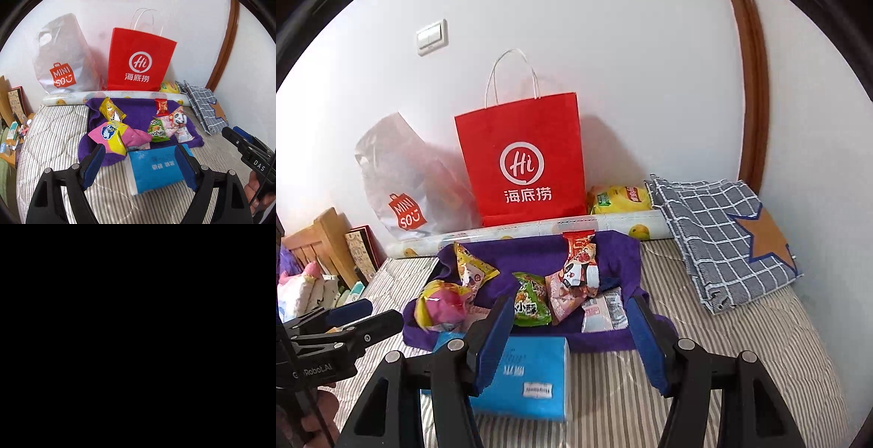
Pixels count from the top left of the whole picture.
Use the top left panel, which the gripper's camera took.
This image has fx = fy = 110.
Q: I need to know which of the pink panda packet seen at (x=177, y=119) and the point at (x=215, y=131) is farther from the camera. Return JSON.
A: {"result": "point at (x=215, y=131)"}
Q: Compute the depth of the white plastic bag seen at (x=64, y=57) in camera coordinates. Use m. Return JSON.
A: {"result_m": 0.216}
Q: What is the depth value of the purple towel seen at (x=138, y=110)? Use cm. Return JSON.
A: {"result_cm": 38.1}
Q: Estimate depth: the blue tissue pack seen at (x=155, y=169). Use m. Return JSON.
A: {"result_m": 0.182}
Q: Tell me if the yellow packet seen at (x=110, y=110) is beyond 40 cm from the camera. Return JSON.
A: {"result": false}
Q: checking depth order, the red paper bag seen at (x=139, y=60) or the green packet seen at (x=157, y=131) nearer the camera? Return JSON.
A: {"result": "green packet"}
